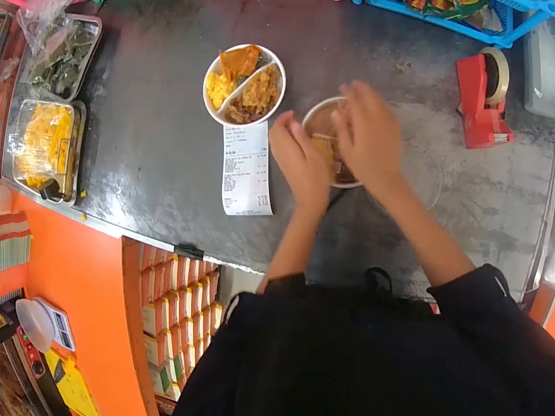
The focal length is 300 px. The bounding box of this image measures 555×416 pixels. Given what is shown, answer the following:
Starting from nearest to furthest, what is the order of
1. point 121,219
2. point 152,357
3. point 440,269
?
1. point 440,269
2. point 121,219
3. point 152,357

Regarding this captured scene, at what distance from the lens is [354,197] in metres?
0.498

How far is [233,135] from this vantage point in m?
0.496

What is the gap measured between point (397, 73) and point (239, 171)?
31.4cm

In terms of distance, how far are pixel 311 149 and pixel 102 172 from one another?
471 millimetres

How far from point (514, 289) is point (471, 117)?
0.369 m

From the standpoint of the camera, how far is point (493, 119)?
0.354 m

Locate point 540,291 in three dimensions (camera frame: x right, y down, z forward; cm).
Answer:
(55.8, 20.0, 43.5)

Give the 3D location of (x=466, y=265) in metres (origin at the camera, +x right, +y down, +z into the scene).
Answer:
(0.225, 0.075, 0.301)

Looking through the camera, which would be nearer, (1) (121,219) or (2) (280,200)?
(2) (280,200)

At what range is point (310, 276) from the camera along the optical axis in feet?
1.601

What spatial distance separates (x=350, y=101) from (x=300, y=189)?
0.131 m

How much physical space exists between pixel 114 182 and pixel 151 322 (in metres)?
0.481

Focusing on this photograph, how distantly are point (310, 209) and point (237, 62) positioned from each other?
24.3 centimetres

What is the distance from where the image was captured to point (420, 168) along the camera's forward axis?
0.448 m

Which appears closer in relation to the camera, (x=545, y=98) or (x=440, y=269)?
(x=440, y=269)

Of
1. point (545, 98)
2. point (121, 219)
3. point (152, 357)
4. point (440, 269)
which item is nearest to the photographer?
point (440, 269)

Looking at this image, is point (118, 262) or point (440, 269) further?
point (118, 262)

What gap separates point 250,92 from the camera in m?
0.402

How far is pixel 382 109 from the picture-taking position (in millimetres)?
345

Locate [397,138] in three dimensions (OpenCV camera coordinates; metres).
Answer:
(0.148, -0.087, 0.341)

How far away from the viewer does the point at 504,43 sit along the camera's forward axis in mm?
335

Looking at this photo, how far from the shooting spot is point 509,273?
441mm
